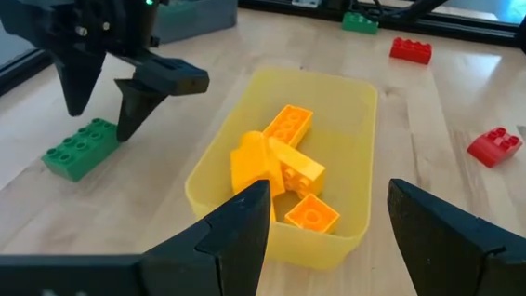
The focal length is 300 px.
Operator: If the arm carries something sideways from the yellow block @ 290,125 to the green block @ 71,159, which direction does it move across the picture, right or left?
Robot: left
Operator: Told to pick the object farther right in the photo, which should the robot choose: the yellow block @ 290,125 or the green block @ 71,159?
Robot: the yellow block
